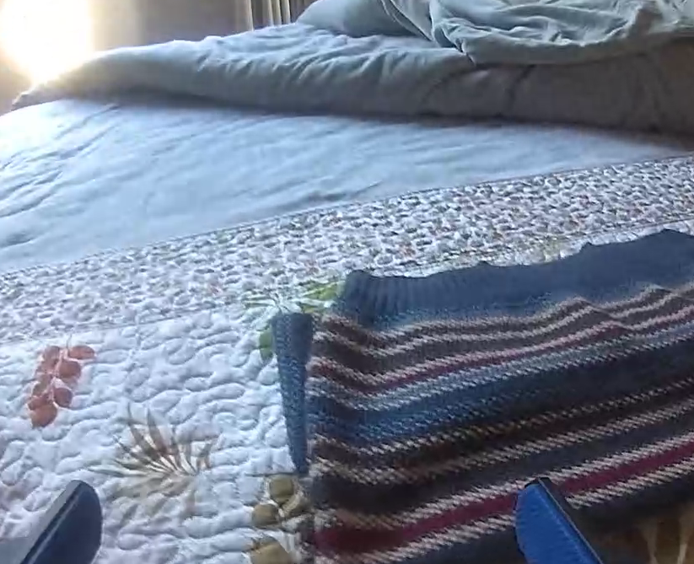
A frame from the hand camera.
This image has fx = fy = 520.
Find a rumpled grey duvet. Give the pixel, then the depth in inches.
<477, 47>, 31.6 inches
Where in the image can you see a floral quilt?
<55, 436>
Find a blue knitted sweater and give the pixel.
<562, 376>
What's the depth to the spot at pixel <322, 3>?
46.4 inches
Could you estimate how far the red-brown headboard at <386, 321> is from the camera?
no red-brown headboard in view
